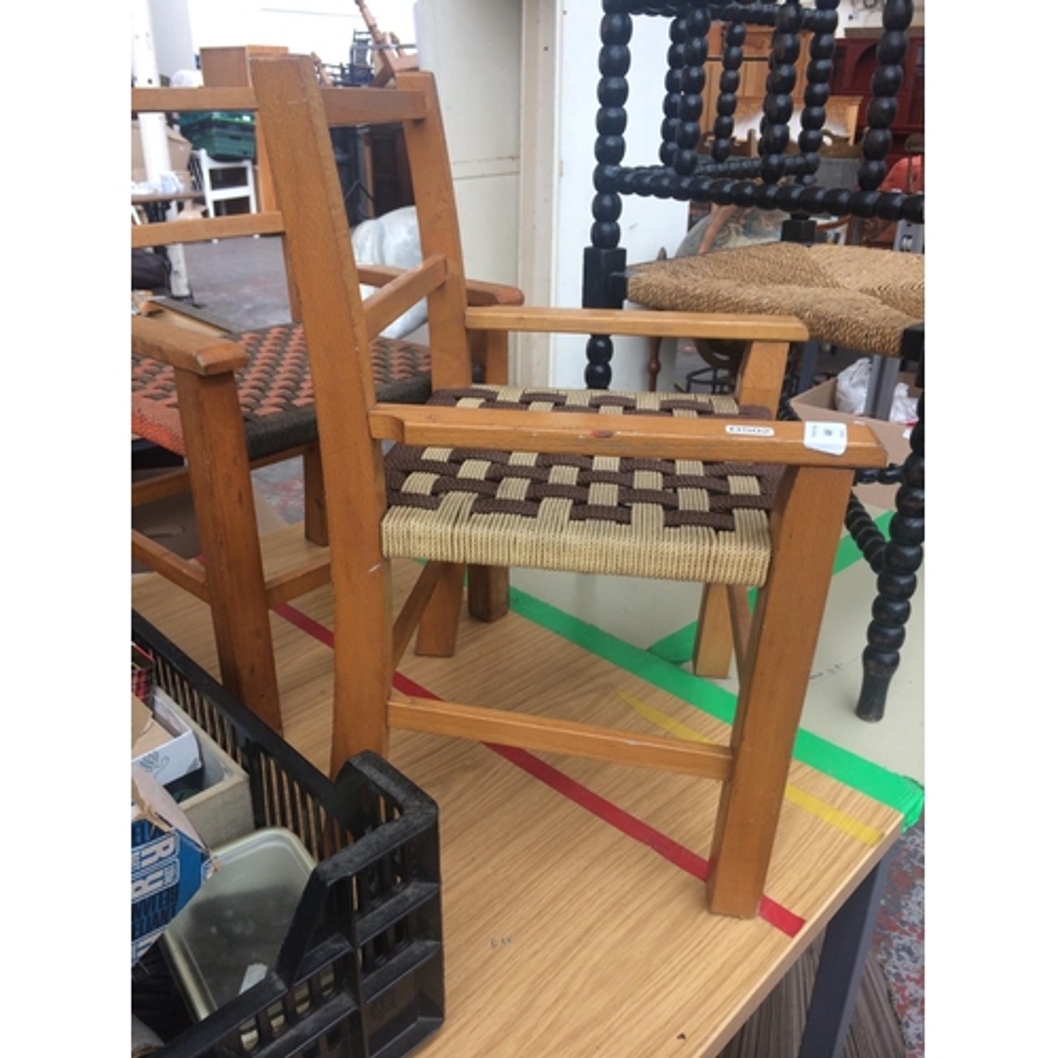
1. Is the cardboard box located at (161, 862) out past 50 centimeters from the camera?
yes
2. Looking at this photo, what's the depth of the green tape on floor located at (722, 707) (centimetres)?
about 130 centimeters
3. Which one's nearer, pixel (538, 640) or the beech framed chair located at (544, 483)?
the beech framed chair located at (544, 483)
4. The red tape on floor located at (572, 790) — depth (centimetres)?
about 118 centimeters
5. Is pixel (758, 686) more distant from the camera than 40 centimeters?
yes
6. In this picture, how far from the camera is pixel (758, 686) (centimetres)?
about 97 centimeters
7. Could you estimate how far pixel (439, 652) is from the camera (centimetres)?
about 137 centimeters
